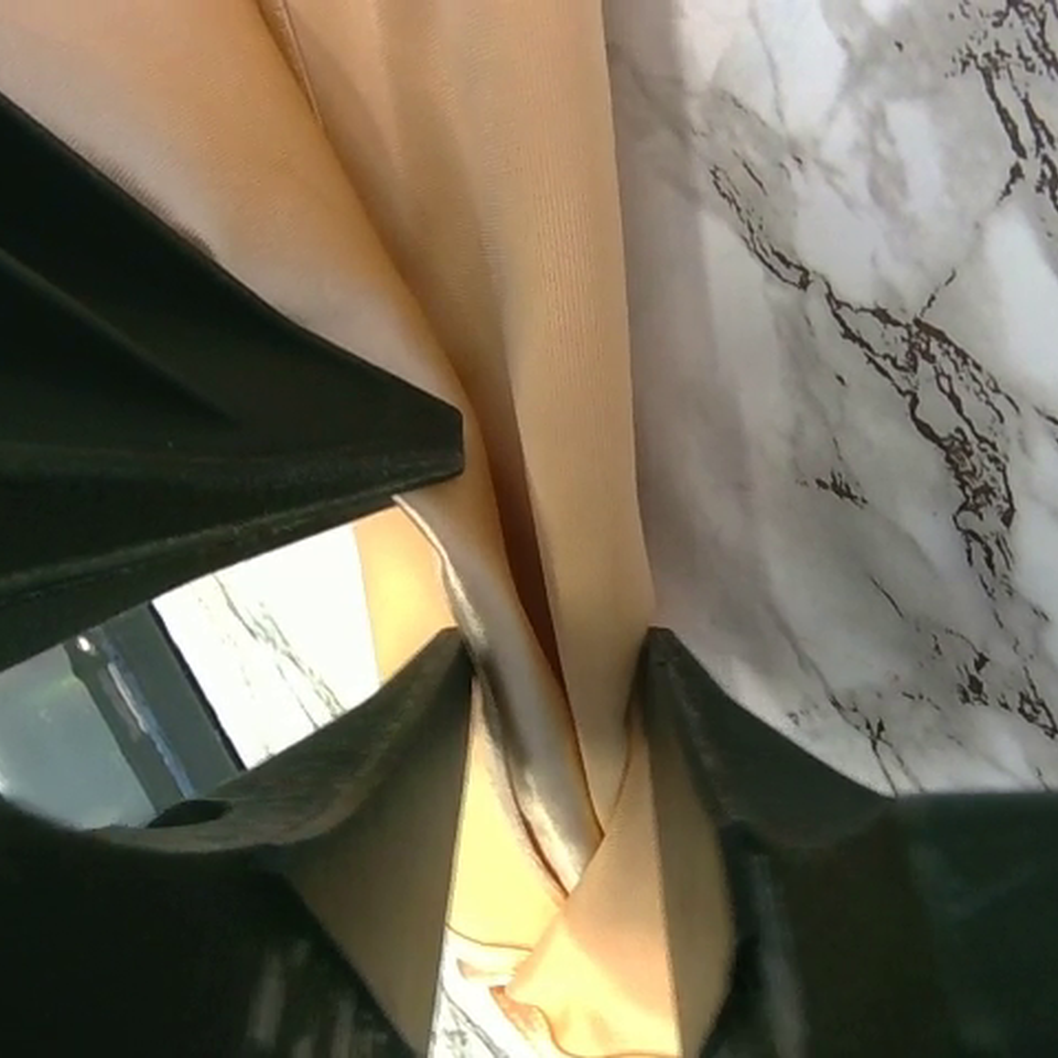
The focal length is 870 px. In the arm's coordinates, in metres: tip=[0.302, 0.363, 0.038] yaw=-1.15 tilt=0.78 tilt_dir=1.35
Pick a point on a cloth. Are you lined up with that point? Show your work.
Cloth: pixel (393, 164)
Where the gripper would land if lowered vertically: (557, 647)
Gap right in the picture ≈ -0.031 m
Gap up in the picture ≈ 0.077 m
Picture right, in the arm's axes = (cos(yaw), sin(yaw)) = (cos(-1.15), sin(-1.15)) = (0.408, -0.913)
Picture up, in the arm's axes = (-sin(yaw), cos(yaw)) = (0.913, 0.408)
Move = gap right × picture right + gap up × picture up = -0.031 × (0.408, -0.913) + 0.077 × (0.913, 0.408) = (0.058, 0.060) m
Target = tip + move = (0.302, 0.363) + (0.058, 0.060) = (0.360, 0.423) m
Distance to move = √(0.058² + 0.060²) = 0.083 m
Lined up (within 0.02 m)? 0.083 ≥ 0.02, so no
